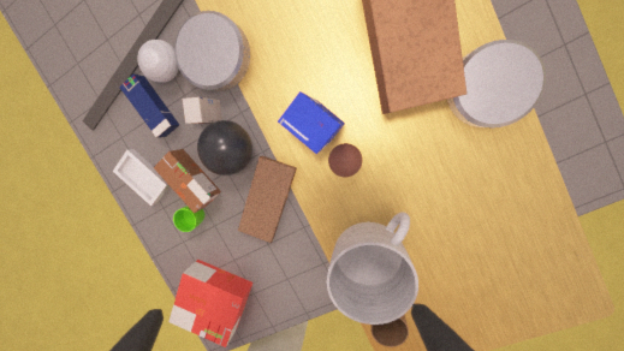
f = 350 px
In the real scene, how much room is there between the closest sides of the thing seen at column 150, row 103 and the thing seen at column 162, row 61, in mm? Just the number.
13
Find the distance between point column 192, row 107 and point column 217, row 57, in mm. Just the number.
66
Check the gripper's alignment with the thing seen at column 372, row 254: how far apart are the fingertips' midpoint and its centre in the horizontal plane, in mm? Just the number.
114
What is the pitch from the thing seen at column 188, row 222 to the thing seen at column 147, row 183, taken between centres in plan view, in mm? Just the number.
89
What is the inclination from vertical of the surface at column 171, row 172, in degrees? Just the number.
90
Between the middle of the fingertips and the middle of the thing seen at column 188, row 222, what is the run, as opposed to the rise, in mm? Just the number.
205
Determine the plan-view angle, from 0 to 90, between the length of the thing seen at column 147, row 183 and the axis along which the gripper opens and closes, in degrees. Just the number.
42
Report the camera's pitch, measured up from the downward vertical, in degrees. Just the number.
11
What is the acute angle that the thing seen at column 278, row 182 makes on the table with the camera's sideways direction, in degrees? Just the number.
71
